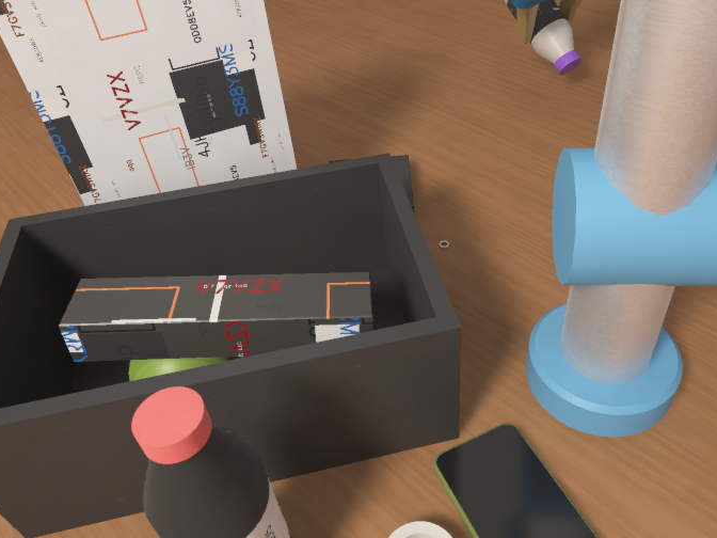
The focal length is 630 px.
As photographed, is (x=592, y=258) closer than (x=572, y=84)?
Yes

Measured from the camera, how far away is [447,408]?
42.2cm

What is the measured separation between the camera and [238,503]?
0.949 feet

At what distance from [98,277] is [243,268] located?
0.385 feet

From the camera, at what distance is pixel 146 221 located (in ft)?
1.66

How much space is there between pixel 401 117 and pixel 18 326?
1.662ft

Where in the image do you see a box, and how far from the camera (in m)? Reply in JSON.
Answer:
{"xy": [212, 315], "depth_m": 0.402}

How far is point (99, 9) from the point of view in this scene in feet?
1.43

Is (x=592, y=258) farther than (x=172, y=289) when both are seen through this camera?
No

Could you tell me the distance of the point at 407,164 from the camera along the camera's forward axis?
67.9 cm

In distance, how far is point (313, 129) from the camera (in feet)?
2.60

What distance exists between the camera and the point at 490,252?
59.2 centimetres

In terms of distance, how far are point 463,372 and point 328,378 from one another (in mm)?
154

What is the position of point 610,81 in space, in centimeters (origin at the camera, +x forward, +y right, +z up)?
(31.3, 12.9, 9.6)

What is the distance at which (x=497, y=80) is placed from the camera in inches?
33.29

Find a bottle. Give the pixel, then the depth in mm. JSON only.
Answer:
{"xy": [202, 473], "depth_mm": 277}

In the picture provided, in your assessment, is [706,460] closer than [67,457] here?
No

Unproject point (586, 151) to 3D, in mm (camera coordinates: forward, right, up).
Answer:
(355, 132, 68)

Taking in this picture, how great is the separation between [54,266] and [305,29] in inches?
26.27
